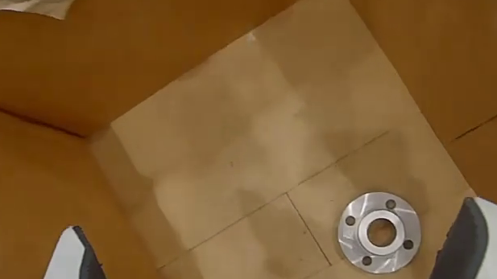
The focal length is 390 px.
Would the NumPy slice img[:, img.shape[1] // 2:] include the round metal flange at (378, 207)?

yes

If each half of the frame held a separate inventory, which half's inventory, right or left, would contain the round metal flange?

right

